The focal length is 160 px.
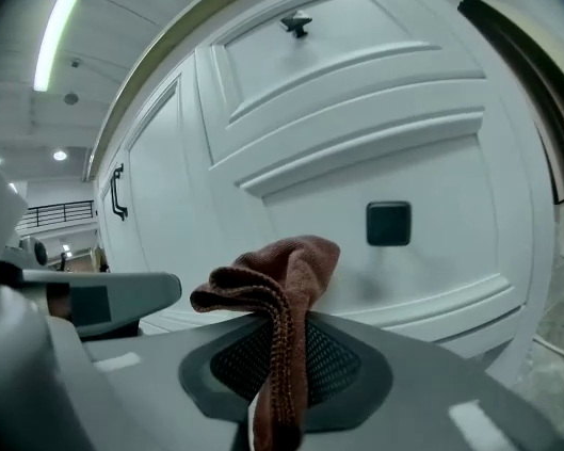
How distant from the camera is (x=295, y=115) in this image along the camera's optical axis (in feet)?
0.401

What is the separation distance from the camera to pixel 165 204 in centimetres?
21.1

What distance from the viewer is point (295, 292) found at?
0.312ft

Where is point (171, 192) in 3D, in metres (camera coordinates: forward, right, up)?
(0.203, -0.156, 0.047)

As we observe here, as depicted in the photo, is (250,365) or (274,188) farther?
(274,188)

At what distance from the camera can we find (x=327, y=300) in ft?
0.432

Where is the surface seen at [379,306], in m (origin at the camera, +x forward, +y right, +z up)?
(0.114, 0.083, -0.070)

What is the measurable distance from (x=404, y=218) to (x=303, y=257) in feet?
0.235

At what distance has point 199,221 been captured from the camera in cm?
17.9

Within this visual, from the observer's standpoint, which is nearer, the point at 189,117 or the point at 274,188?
the point at 274,188

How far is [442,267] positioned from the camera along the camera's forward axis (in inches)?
3.55

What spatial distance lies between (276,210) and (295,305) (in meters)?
0.080

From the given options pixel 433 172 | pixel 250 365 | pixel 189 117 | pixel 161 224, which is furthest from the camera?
pixel 161 224

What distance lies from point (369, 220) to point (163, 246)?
11.04 inches

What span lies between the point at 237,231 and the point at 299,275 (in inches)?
3.15

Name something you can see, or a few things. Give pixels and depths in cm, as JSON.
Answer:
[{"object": "drawer knob", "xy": [389, 224], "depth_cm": 9.0}, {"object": "cloth", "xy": [273, 317], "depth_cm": 8.9}]

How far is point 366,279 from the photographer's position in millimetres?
117

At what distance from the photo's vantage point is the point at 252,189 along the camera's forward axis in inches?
5.57
